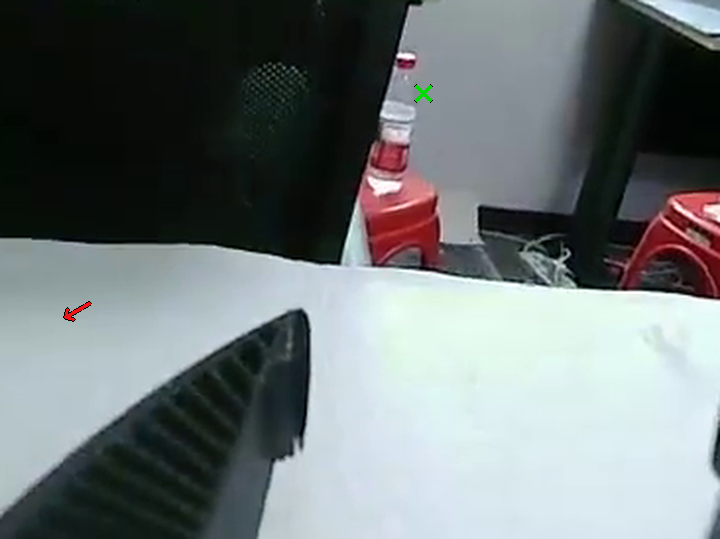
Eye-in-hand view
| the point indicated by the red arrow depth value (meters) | 0.4 |
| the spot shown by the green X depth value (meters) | 2.1 |
